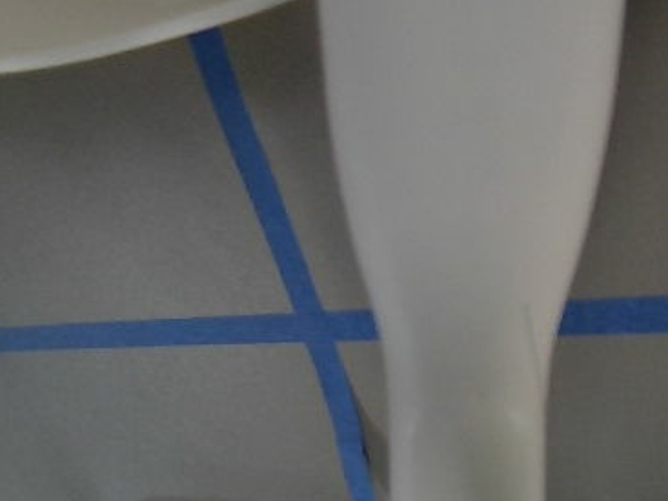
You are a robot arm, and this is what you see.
I'm trying to figure out if point (295,62) or point (450,337) is closer to the camera. Which?

Point (450,337) is in front.

I'm trying to figure out if point (654,372) or point (93,359) is closer to the camera. Which?

Point (654,372) is in front.

I'm trying to figure out if point (104,407) or point (641,317) is closer to the camera. Which?

Point (641,317) is in front.

how far away is point (168,48) from the camera in this shot

It's 22.0 cm away.

